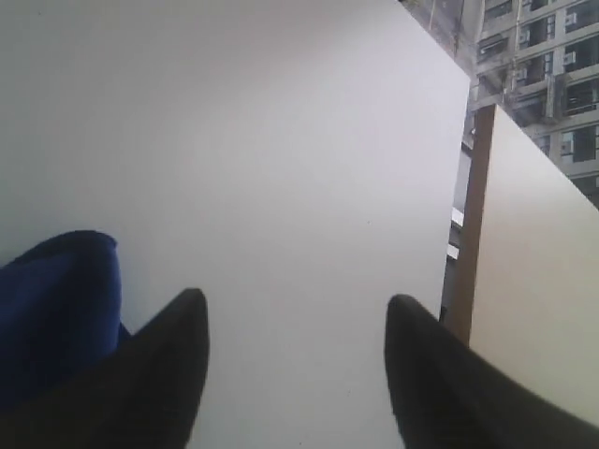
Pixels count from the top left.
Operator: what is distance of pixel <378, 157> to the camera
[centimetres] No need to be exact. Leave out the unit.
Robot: 40
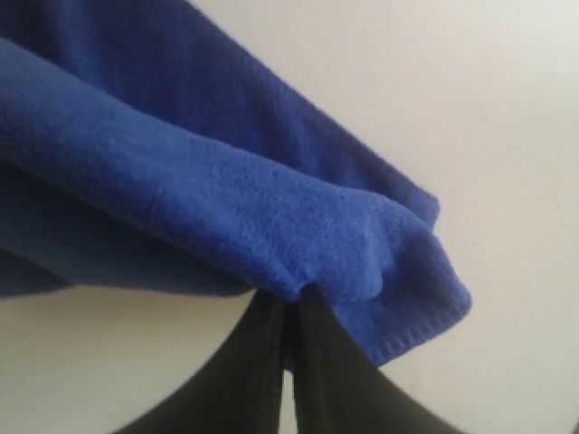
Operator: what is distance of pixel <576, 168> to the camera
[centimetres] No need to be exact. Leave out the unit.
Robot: 25
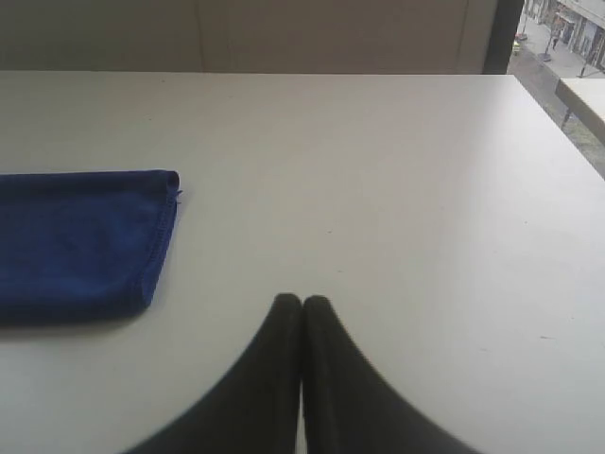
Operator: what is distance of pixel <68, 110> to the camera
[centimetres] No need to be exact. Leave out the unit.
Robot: 63
